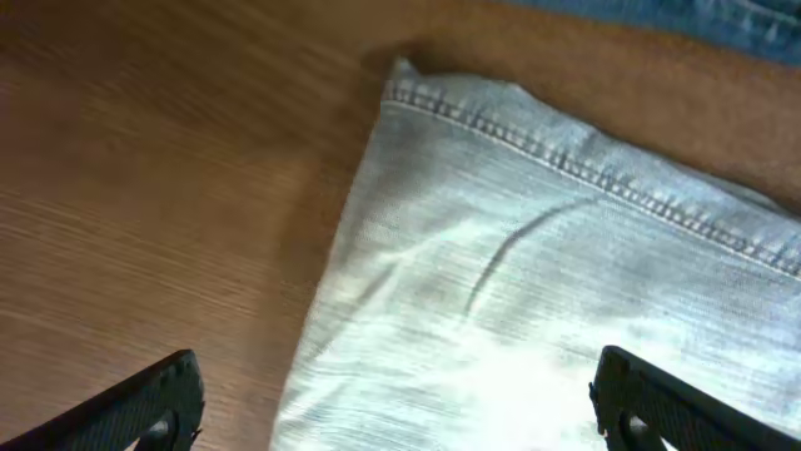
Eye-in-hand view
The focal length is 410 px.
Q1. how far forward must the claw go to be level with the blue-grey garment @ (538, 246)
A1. Only counting the approach direction, the blue-grey garment @ (538, 246) is forward of the fingertip plane by 3.4 inches.

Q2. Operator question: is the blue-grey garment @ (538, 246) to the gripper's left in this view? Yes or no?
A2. No.

